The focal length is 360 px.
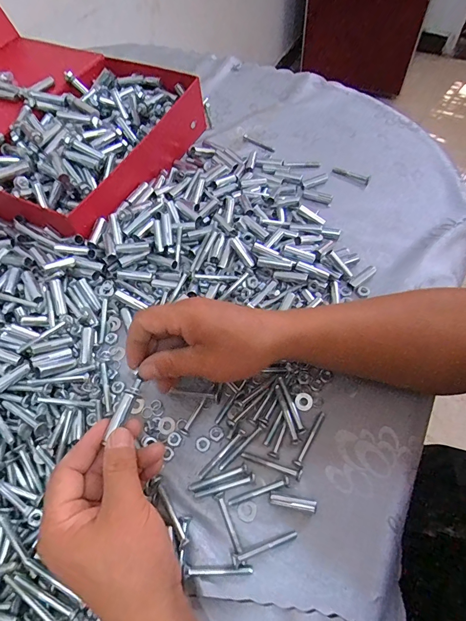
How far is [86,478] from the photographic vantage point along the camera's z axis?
0.893 feet

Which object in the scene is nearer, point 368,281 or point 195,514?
point 195,514

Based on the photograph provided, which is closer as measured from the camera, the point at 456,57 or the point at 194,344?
the point at 194,344

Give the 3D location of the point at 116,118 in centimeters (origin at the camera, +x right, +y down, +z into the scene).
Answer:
(-16.7, -27.3, 51.9)

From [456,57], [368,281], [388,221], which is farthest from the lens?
[456,57]

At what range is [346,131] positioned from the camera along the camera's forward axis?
0.577 metres

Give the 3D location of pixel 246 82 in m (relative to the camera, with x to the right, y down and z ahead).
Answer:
(0.024, -0.411, 0.656)

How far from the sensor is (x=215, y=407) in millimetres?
360

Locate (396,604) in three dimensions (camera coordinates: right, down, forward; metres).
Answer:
(0.134, 0.242, 0.300)

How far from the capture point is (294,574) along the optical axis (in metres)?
0.289

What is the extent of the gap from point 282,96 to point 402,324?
493mm

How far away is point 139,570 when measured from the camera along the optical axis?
0.732ft

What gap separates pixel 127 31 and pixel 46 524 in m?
1.181

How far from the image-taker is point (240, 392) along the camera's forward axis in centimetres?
35.6

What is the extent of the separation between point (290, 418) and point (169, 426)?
4.58 inches

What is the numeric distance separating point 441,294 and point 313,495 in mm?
215

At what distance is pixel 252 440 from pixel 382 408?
0.430 feet

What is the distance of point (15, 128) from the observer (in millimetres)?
465

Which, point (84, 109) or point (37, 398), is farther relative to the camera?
point (84, 109)

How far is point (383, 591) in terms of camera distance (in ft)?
0.940

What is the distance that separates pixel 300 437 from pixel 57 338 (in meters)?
0.264

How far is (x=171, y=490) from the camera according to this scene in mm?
326

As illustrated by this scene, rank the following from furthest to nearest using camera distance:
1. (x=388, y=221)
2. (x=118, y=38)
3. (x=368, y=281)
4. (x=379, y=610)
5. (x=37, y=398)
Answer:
(x=118, y=38), (x=388, y=221), (x=368, y=281), (x=37, y=398), (x=379, y=610)
